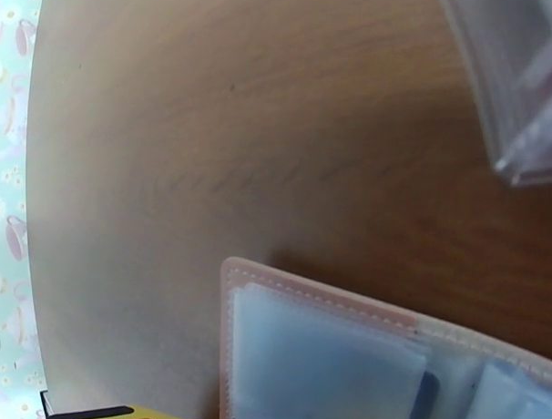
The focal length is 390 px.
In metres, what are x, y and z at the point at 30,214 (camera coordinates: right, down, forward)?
(-0.287, 0.000, 0.385)

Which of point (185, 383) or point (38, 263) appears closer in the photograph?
point (185, 383)

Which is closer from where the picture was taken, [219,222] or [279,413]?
[279,413]

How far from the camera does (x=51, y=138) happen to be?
0.298 meters

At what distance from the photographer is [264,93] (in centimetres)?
11.2

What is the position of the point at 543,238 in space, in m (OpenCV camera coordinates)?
(0.052, 0.004, 0.060)

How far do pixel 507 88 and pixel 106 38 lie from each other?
222mm

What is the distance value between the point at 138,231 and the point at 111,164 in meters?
0.049

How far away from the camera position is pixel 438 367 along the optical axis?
7.4 cm

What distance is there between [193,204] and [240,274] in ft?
0.117

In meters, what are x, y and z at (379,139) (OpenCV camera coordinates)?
(0.024, -0.016, 0.086)

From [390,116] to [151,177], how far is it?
11.3cm

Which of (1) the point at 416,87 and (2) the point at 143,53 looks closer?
(1) the point at 416,87

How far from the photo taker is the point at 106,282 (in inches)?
8.30

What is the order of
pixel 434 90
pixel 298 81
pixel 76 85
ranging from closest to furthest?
pixel 434 90, pixel 298 81, pixel 76 85

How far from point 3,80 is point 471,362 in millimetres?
597

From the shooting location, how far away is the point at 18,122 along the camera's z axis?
1.469ft

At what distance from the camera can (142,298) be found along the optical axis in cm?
17.5

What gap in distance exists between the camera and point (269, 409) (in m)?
0.111

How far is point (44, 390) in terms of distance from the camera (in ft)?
1.557

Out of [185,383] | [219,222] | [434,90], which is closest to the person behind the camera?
[434,90]

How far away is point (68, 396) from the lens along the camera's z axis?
0.331 meters
